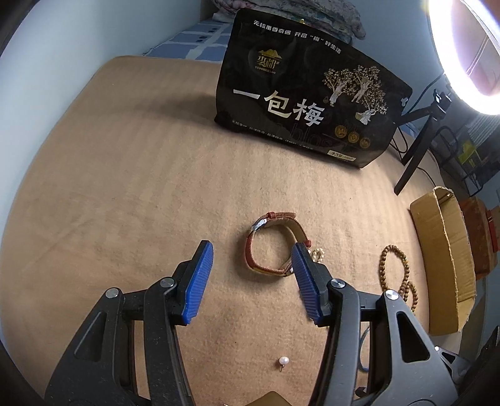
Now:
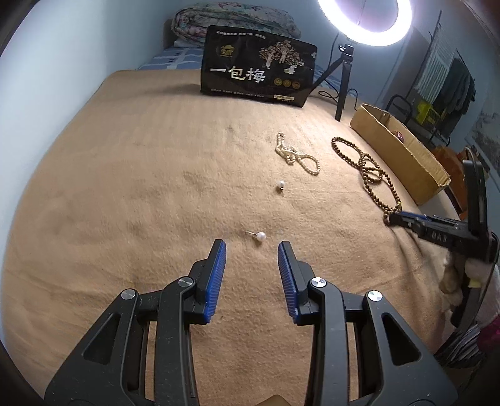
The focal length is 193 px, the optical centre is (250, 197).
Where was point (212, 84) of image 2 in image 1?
[234, 112]
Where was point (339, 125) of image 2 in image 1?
[396, 206]
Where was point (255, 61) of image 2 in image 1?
[313, 89]
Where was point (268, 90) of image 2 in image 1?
[321, 141]
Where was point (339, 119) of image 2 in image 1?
[398, 192]
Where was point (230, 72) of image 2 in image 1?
[268, 100]
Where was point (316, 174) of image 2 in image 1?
hidden
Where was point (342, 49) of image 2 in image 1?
[437, 98]
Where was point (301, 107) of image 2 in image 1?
[359, 169]
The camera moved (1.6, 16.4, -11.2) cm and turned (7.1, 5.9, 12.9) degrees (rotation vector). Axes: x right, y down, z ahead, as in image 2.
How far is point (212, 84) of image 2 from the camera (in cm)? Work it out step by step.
Match in image 1: (234, 112)
Lens distortion: too large to triangulate
Estimated depth ~ 33.5 cm
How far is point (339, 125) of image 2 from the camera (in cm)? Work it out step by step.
Match in image 1: (396, 206)
Lens distortion: too large to triangulate
Estimated depth ~ 38.5 cm
